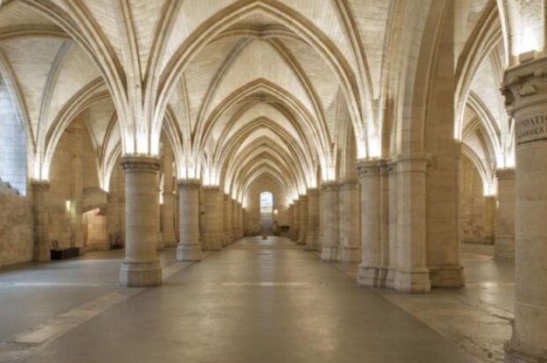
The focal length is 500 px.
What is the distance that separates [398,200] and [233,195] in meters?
35.2

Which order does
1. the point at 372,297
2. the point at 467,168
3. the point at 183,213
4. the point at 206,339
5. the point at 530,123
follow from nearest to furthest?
the point at 530,123
the point at 206,339
the point at 372,297
the point at 183,213
the point at 467,168

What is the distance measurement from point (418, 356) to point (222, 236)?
2877 cm

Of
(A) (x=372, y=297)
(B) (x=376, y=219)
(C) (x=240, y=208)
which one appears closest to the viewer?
(A) (x=372, y=297)

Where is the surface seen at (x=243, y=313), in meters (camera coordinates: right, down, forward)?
(-0.58, 2.55, 9.48)

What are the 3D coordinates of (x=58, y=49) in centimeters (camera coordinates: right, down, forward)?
(-854, -524, 1945)

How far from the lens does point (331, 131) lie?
23338 mm

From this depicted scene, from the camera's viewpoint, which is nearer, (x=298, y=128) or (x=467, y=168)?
(x=298, y=128)

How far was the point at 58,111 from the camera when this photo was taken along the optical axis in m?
22.2

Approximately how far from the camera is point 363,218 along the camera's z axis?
14509 millimetres

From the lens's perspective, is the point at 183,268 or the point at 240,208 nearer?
the point at 183,268

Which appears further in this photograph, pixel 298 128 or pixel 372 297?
pixel 298 128

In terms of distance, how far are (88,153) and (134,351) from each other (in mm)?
23861

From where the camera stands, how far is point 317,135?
24581 millimetres

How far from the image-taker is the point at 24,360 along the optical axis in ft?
20.6

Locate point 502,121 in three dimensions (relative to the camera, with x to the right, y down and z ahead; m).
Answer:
(10.04, -2.61, 22.24)

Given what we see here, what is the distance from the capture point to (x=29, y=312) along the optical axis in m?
9.56

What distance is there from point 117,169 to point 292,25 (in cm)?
1974

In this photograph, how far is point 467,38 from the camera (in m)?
14.2

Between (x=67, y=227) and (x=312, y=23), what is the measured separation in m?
17.2

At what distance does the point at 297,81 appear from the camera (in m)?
22.1

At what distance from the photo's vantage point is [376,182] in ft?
45.6

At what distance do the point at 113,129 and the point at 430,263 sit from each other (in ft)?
71.9
